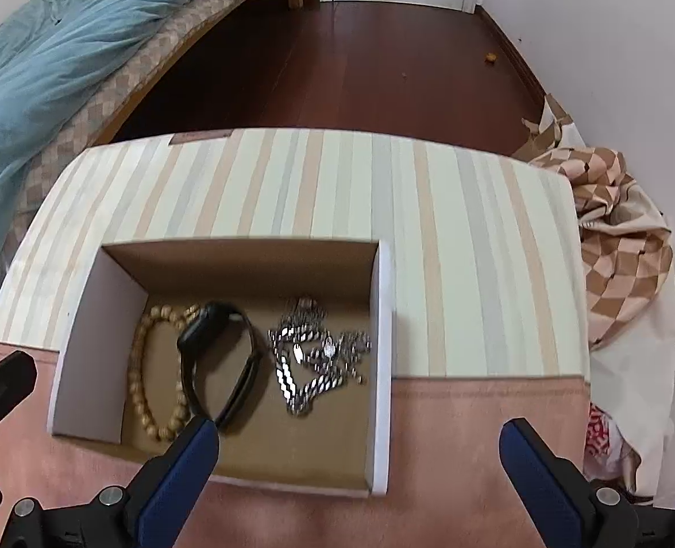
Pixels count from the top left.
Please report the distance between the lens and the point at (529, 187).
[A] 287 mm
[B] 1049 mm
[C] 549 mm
A
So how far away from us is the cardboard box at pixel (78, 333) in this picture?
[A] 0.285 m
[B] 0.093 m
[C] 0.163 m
C
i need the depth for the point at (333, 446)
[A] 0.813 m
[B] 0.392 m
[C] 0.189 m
C
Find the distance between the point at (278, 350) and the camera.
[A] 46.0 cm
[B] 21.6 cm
B
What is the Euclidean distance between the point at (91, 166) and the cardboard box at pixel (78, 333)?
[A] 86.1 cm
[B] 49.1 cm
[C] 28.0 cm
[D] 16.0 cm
C
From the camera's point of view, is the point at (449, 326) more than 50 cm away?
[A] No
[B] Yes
A
